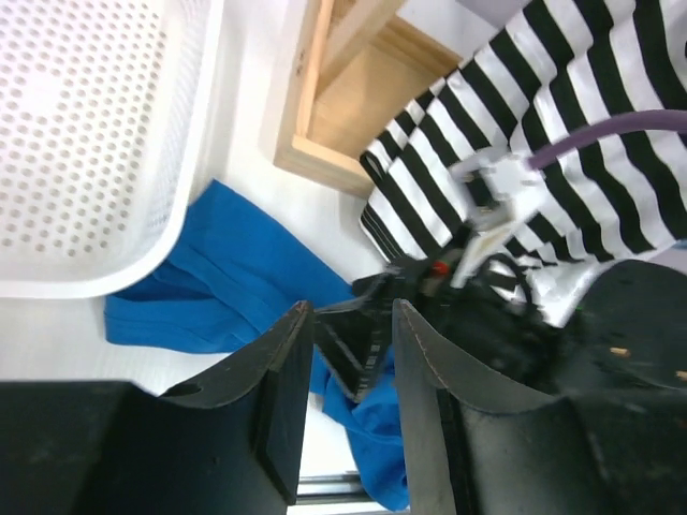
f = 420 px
The camera sees the spot at (515, 204) at a depth of 208 mm.
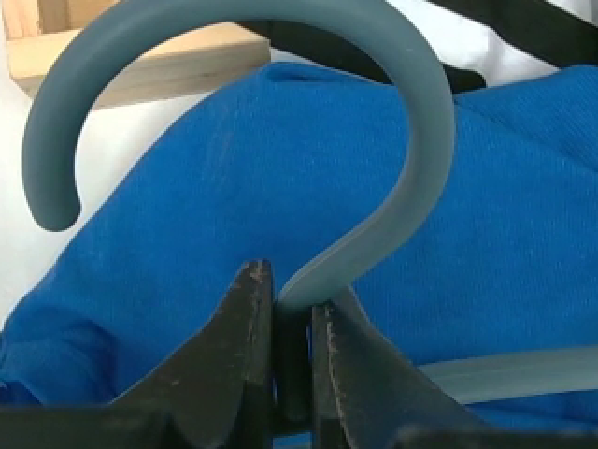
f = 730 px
The camera sees the spot at (477, 101) at a depth of 260 mm.
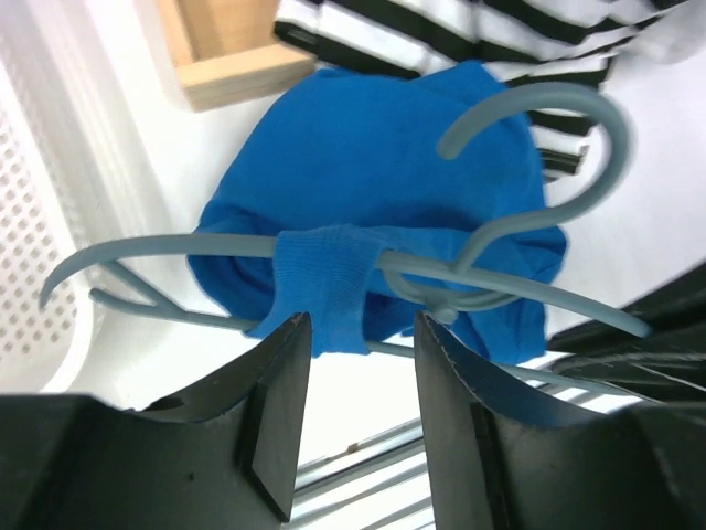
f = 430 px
The camera sees the spot at (565, 198) at a depth of 403 mm.
